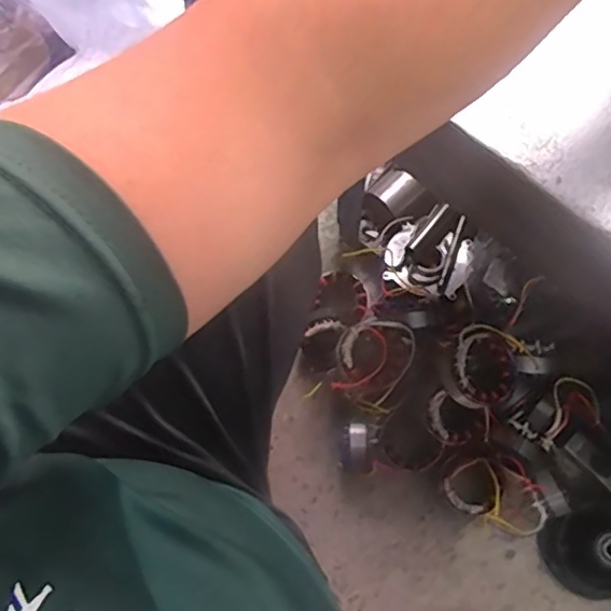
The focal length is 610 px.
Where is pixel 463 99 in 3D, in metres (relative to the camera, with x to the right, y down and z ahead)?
(0.066, -0.086, 0.256)

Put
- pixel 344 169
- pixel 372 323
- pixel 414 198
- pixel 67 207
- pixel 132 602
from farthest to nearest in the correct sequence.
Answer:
1. pixel 414 198
2. pixel 372 323
3. pixel 132 602
4. pixel 344 169
5. pixel 67 207

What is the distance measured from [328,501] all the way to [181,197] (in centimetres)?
74.0

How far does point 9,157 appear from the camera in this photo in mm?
188

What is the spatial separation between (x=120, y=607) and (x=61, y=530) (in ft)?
0.158

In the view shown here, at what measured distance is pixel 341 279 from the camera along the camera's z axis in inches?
35.84

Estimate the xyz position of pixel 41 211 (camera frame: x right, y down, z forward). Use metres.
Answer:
(-0.078, -0.028, 0.185)

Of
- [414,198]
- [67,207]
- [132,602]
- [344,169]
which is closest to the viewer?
[67,207]

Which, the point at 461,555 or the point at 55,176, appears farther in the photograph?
the point at 461,555

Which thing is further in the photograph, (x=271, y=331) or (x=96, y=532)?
(x=271, y=331)

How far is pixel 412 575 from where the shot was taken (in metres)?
0.846

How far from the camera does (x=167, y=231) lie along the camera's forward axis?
0.200m

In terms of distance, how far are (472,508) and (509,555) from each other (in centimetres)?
9.8

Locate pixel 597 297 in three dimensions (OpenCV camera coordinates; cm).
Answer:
(36.8, -1.0, 76.5)

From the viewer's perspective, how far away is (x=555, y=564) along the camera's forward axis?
0.830 metres

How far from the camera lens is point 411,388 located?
32.96 inches

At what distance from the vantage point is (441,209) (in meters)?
0.888

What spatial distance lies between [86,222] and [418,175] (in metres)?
0.791

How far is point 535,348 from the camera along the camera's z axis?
0.756 meters

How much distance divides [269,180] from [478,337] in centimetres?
58.0

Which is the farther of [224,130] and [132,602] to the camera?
[132,602]

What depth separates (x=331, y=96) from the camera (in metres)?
0.205

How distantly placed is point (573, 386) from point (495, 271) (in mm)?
193
